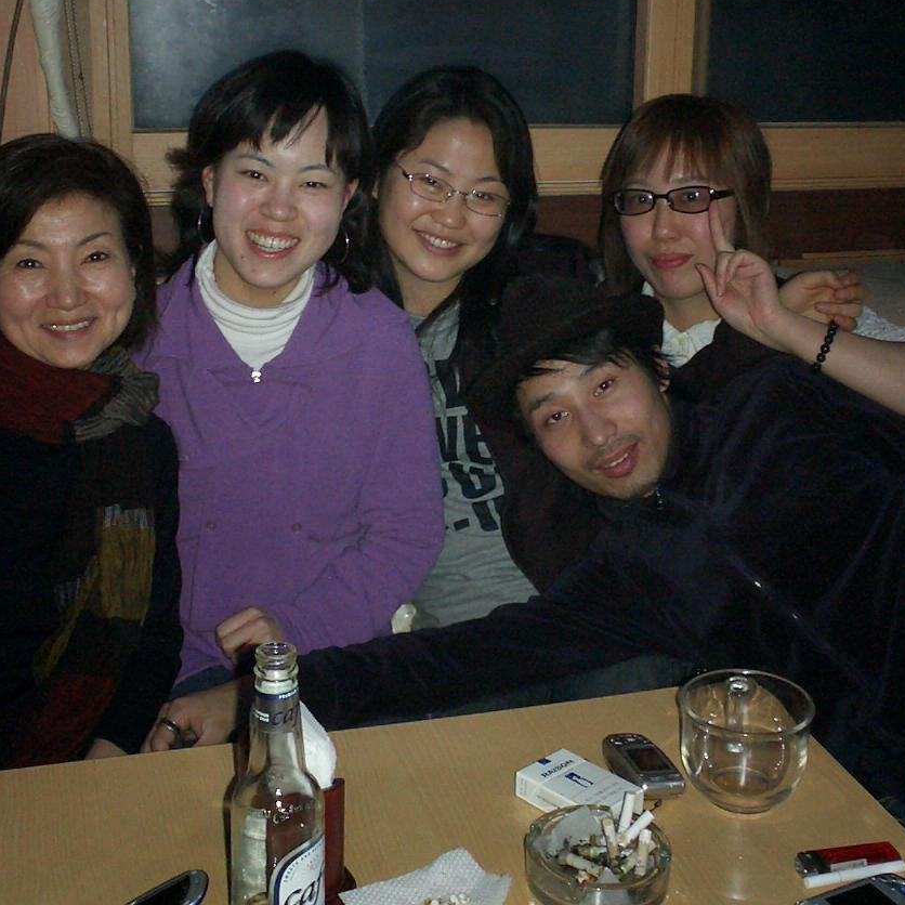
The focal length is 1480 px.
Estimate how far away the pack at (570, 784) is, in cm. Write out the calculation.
Edge pixels: (516, 795), (640, 789)
Real span ≈ 10.2 cm
Apparent span = sqrt((640 - 516)^2 + (795 - 789)^2) = 124 px
Depth = focal length * real span / apparent span = 1480 * 10.2 / 124 = 121.7 cm
